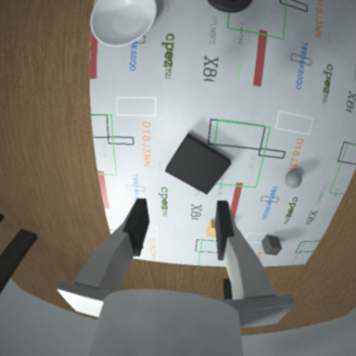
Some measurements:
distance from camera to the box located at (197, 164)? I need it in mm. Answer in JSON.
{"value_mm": 389}
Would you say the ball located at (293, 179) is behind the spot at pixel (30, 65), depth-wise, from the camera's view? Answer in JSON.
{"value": false}
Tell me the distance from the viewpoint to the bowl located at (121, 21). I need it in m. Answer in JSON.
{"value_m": 0.286}
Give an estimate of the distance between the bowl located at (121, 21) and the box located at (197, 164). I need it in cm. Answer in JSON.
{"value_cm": 32.5}
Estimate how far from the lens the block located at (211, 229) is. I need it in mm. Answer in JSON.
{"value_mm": 460}
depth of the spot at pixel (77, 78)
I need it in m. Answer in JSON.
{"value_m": 1.203}
